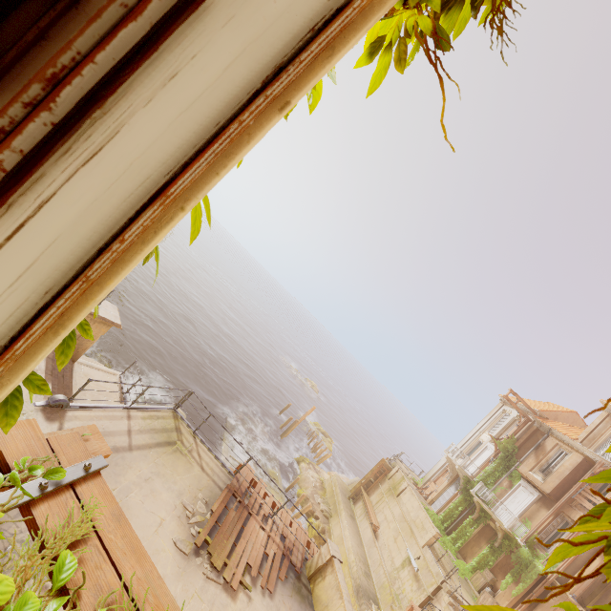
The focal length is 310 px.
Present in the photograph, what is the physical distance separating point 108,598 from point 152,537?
7.28 m

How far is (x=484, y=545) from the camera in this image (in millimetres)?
23156

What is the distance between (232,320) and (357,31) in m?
70.2

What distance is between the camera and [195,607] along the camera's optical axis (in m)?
6.73

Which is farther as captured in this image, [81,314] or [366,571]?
[366,571]

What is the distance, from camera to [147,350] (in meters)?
30.0

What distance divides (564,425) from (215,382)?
34.1 metres

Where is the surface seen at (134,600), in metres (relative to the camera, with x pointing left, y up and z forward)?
(0.96, -1.66, 1.72)

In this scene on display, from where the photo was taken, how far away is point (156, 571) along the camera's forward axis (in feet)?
6.32

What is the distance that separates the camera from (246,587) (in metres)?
8.04

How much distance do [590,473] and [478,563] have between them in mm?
10251

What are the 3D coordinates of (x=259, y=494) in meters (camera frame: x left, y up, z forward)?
(1.76, -7.16, 11.59)

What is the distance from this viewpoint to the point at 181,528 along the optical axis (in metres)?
8.02

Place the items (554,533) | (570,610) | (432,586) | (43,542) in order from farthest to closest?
(554,533) > (432,586) > (43,542) > (570,610)

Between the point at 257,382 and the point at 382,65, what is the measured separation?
49.8 m

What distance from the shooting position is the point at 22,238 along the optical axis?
46 centimetres

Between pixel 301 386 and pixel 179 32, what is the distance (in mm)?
70672

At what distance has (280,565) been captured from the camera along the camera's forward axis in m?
9.70

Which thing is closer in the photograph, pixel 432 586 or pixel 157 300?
pixel 432 586

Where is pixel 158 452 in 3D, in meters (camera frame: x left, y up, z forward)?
(4.55, -4.55, 9.48)

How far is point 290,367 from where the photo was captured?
74438 mm

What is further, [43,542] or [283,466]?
[283,466]

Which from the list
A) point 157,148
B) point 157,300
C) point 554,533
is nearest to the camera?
point 157,148
